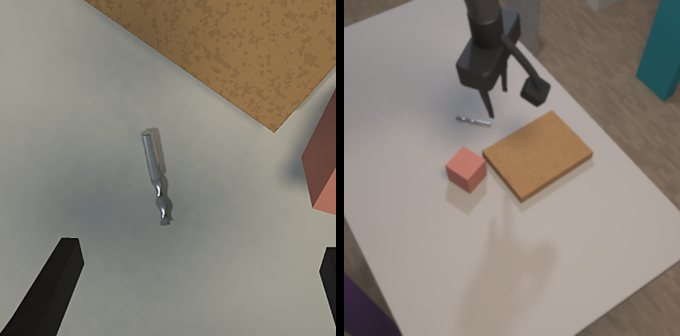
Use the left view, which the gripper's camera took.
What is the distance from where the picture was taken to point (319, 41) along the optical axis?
0.584ft

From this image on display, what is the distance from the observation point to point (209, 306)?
345 millimetres

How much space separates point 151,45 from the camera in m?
0.198

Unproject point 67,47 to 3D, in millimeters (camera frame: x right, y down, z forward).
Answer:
(-63, -76, 237)

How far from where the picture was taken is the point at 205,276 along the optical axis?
324 millimetres

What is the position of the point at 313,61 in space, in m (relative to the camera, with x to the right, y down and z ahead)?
(0.078, -0.056, 0.184)

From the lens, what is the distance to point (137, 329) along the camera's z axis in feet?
1.268

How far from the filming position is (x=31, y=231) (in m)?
0.335

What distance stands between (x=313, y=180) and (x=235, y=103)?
0.065m

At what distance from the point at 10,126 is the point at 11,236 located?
116 millimetres

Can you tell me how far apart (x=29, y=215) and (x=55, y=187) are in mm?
44

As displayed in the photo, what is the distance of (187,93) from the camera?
235mm

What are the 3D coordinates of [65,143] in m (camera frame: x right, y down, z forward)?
(-0.074, -0.018, 0.276)

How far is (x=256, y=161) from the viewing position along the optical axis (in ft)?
0.823

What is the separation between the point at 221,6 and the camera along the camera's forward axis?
0.590ft
